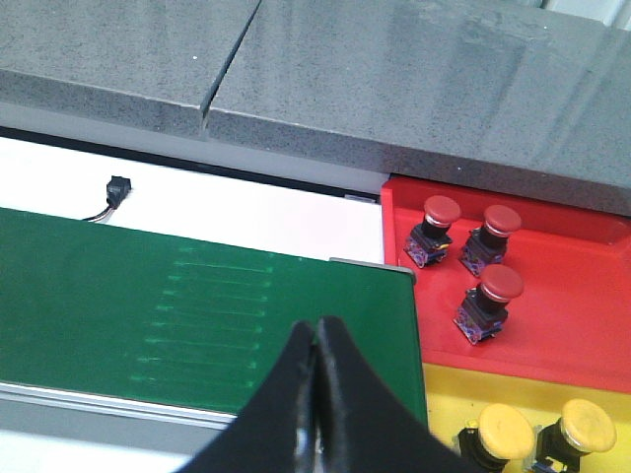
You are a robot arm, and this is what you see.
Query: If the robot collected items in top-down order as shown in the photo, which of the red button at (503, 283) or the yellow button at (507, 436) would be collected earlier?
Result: the red button
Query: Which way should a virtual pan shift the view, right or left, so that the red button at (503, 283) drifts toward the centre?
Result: right
